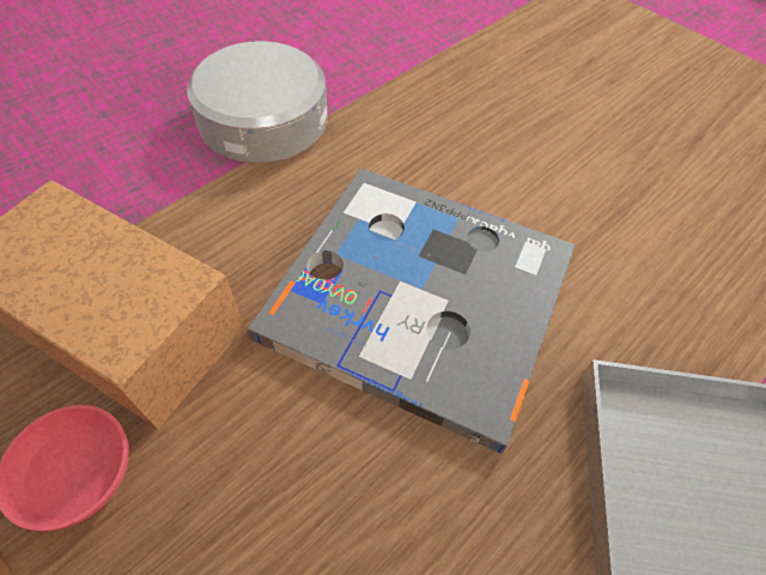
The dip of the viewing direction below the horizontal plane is 56 degrees.
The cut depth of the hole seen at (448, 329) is 0.006 meters.
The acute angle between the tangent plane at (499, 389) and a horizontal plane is 0 degrees.
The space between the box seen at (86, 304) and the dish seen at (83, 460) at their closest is 0.007 meters.
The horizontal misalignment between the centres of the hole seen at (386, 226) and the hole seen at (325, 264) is 0.042 meters.
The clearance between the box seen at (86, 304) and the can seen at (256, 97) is 0.089 meters.
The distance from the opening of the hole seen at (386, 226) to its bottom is 0.006 meters.
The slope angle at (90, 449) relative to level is 0 degrees.
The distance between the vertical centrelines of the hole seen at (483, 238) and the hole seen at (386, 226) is 0.054 meters.
